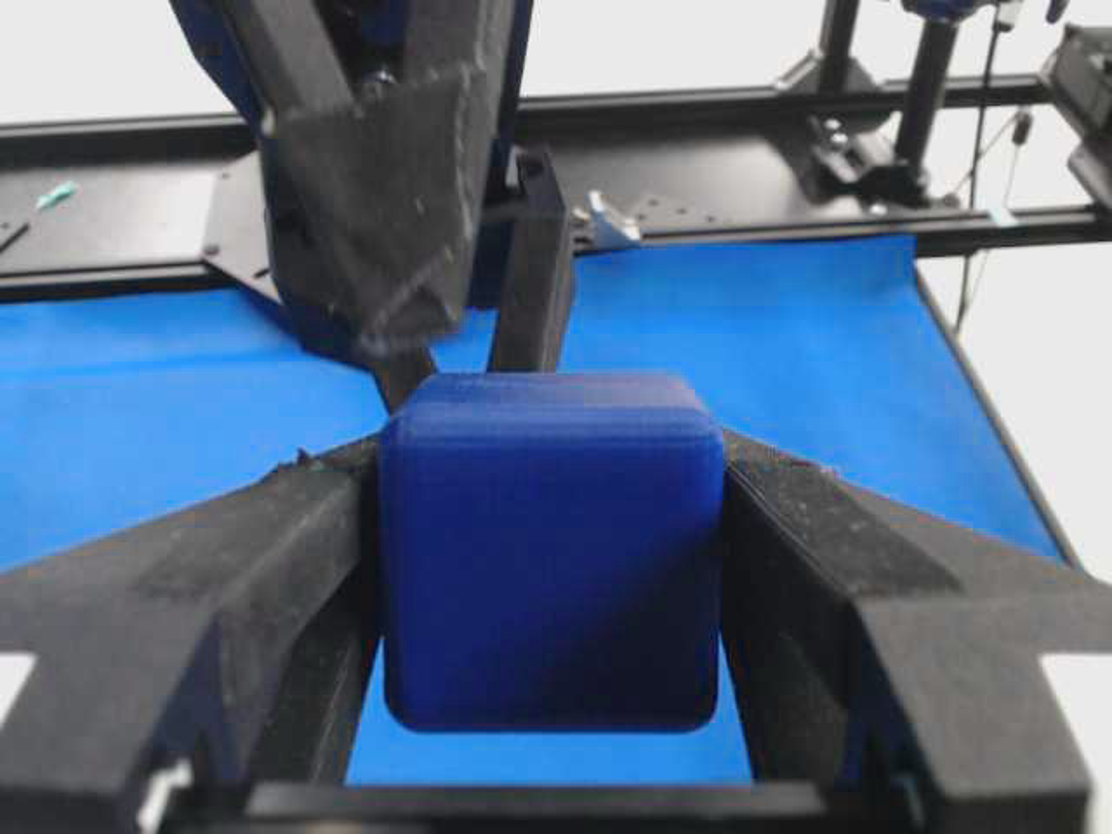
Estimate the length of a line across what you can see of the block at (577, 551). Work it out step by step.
True size ≈ 4.4 cm
Edge pixels: (381, 551), (718, 551)
Size in pixels = 718 - 381 = 337 px
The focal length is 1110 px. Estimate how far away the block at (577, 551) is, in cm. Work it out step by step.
Distance = focal length * true size / size in pixels = 1110 * 4.4 / 337 = 14.5 cm
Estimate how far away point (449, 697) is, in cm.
15.0
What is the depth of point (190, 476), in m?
0.540
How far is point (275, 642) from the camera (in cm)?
11.5
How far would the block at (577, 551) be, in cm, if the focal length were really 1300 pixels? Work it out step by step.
Distance = focal length * true size / size in pixels = 1300 * 4.4 / 337 = 17.0 cm
